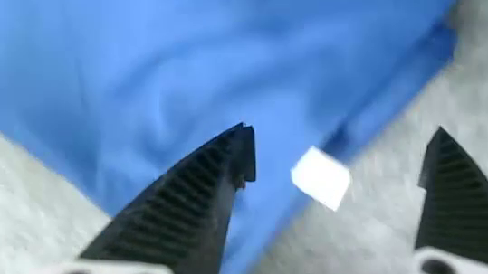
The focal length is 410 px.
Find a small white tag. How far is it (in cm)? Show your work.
Position in the image: (319, 174)
Opposite edges: (310, 195), (333, 159)
Size in the image = √((333 - 310)² + (195 - 159)²) = 43 px
Real size ≈ 1.6 cm
Depth = focal length × real size / size in the image = 410 × 1.6 / 43 = 15.3 cm
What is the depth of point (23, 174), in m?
0.287
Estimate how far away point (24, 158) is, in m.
0.279
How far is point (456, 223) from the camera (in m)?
0.087
